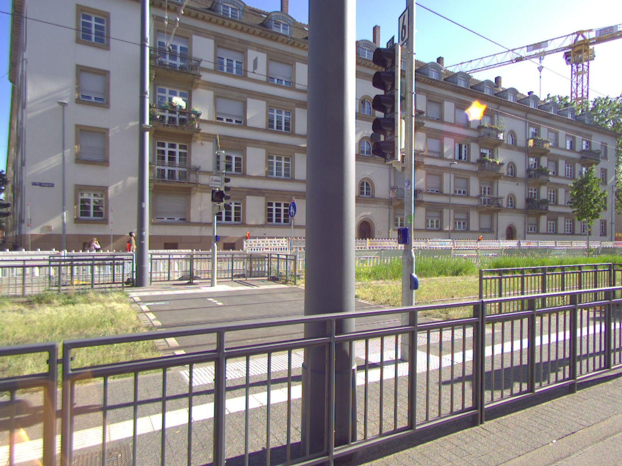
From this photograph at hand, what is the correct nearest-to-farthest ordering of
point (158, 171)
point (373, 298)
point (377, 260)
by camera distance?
point (373, 298)
point (377, 260)
point (158, 171)

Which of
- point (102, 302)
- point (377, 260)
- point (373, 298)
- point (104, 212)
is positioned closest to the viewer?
point (102, 302)

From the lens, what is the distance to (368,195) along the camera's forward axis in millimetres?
30876

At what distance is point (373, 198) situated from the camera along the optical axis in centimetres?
3117

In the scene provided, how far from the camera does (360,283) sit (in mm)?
12052

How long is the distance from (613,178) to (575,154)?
15306 millimetres

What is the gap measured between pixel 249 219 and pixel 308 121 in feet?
78.4

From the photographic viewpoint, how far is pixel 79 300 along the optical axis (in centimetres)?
896

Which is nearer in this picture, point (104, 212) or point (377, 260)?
point (377, 260)

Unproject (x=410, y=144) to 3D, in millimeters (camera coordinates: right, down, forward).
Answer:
(1204, -1031, 4669)

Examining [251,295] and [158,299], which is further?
[251,295]

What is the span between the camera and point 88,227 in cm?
2143

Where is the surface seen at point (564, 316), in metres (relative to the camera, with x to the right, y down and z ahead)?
(4.69, 1.50, 7.12)

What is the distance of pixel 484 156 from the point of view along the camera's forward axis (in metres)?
36.9

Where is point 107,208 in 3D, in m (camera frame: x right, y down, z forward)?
(-11.51, -1.34, 21.88)

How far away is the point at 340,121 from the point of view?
2.52m

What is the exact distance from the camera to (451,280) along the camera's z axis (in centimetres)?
1362

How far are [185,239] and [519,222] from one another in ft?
113

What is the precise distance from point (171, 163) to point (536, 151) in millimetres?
38793

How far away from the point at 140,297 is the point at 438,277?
34.4 ft

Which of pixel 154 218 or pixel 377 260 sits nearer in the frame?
pixel 377 260

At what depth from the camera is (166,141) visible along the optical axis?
77.3 feet

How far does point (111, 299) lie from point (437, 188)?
31.2 meters
